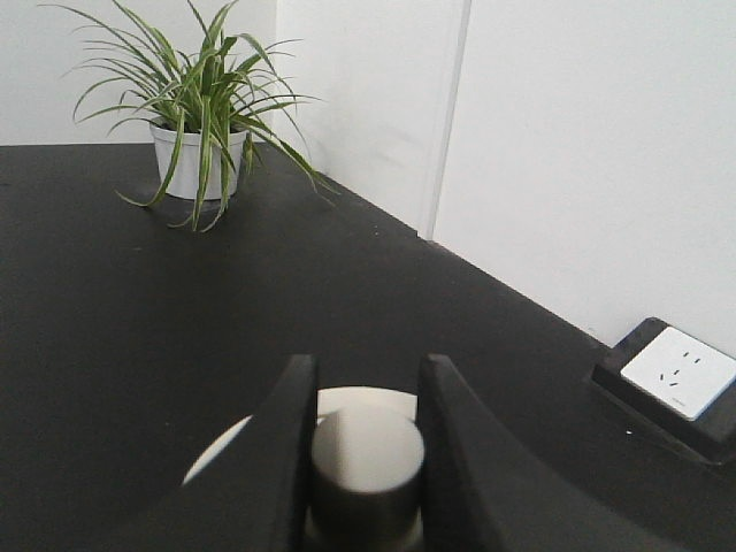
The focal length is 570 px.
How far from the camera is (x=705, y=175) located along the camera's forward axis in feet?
2.033

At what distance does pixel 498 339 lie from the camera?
2.451ft

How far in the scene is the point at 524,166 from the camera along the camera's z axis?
0.835 metres

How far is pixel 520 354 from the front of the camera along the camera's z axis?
0.720m

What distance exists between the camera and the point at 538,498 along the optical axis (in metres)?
0.072

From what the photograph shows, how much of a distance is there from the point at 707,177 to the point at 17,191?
41.56 inches

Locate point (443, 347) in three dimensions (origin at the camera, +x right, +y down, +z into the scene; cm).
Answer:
(9.3, 11.3, 71.3)

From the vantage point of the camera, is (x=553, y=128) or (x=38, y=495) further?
(x=553, y=128)

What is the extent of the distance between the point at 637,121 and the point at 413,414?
63.5 centimetres

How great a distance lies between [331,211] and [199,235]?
0.913 ft

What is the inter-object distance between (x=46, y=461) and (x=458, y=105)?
29.45 inches

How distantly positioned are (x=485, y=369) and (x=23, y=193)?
0.843 meters

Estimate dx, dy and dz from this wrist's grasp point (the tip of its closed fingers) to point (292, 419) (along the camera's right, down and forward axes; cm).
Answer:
(-1.2, -0.4, -3.0)

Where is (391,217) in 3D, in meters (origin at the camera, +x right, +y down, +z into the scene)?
(0.045, -0.079, 1.129)

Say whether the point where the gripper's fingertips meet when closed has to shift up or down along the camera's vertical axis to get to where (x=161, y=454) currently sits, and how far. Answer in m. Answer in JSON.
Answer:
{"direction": "down", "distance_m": 0.140}

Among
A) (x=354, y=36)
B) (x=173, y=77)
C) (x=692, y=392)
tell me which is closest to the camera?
(x=692, y=392)

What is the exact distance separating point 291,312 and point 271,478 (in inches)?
26.66

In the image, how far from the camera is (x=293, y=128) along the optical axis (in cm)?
144.5

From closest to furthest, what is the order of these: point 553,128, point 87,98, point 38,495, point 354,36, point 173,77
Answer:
1. point 38,495
2. point 553,128
3. point 173,77
4. point 354,36
5. point 87,98

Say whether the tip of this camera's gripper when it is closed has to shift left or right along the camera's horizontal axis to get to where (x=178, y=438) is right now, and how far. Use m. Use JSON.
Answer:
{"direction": "left", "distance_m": 0.170}

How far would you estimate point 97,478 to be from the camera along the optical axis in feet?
1.517

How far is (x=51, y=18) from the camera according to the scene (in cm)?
121.0

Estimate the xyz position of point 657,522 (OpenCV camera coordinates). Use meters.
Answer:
(0.246, 0.227, 0.492)

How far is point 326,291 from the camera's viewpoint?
811 mm

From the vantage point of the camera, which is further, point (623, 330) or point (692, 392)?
point (623, 330)

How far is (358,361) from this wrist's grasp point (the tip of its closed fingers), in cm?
54.8

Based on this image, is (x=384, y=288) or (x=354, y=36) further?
(x=354, y=36)
